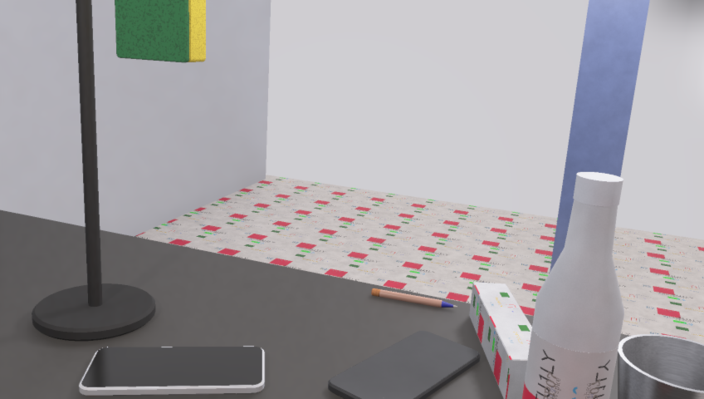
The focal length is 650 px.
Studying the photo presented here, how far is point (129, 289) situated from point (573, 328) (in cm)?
51.1

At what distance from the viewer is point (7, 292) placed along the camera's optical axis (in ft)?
2.487

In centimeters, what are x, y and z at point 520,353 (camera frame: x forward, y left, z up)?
(59.3, -15.3, -14.0)

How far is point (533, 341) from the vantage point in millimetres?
472

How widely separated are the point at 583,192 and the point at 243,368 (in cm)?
34.5

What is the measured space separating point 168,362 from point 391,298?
0.971ft

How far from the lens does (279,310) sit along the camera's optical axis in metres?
0.755

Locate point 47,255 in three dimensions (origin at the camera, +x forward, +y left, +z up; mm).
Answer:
(881, 410, -76)

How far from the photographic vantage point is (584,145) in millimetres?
2233

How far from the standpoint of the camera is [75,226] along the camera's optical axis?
39.74 inches

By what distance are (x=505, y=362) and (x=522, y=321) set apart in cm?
7.6

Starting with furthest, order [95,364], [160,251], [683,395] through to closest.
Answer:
[160,251] → [95,364] → [683,395]

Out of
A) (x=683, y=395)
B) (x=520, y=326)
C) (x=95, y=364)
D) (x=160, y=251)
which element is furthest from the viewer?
(x=160, y=251)

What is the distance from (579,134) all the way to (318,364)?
1.828 meters

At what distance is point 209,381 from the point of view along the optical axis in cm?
57.9

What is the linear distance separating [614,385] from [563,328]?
237mm

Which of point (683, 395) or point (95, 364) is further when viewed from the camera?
point (95, 364)

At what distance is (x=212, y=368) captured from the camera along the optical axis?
0.602 m

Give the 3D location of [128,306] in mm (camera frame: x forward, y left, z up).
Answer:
(708, 243, -116)

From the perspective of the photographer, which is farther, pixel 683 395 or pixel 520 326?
pixel 520 326

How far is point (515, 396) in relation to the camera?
1.938ft

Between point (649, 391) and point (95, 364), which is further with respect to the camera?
point (95, 364)

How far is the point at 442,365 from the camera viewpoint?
63.5 centimetres
